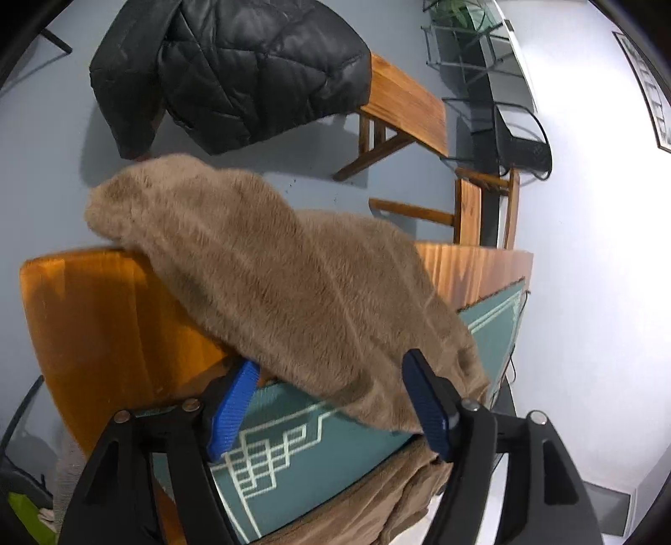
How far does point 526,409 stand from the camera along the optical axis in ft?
5.183

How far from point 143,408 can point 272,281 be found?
0.088m

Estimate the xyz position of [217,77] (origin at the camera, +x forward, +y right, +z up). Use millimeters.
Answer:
(272, -174, 322)

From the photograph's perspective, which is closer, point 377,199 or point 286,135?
point 286,135

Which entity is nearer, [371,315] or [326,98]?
[371,315]

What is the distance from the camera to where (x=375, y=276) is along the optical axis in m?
0.155

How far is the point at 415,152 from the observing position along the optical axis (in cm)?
129.6

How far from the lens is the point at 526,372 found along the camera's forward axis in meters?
1.603

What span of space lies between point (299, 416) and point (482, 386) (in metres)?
0.333

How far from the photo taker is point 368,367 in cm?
14.8

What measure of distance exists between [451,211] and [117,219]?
6.277 feet

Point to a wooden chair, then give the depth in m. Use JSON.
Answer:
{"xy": [469, 209], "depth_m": 0.899}

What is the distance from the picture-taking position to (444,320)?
0.207m

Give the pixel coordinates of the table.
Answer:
[105,318]

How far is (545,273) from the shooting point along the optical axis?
1.416 meters

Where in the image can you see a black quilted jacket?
[235, 71]

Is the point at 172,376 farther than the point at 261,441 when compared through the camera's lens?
No

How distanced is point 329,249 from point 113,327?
110 mm

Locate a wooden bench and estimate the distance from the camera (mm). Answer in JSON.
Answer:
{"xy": [407, 100], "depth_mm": 555}

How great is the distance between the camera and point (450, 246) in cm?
22.0

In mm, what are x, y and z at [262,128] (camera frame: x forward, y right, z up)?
(408, -128, 296)
